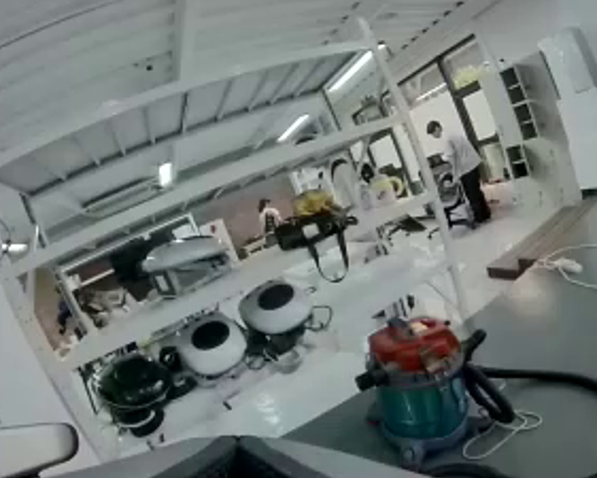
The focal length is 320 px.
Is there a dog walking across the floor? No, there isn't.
What is the depth value of the canister @ (x=423, y=383), in cm? Roughly is fine. Say it as you would aloud. ninety centimetres
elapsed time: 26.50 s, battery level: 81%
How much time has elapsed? The elapsed time is 26.50 s.
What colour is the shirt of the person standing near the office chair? White
What is the distance between the camera and the spot at pixel (x=345, y=45), in cm? Roughly is fine. Say it as you would aloud. one hundred fifty-six centimetres
How far is the spot at pixel (x=323, y=9) beyond the spot at pixel (x=493, y=338) as seen from the camera, in cm? Roughly is fine. Say it as you would aloud. one hundred fifty centimetres
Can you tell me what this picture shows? It is a tilted view of a bright indoor workspace with a vacuum cleaner in front of a white shelving rack holding various equipment, and people in the background.
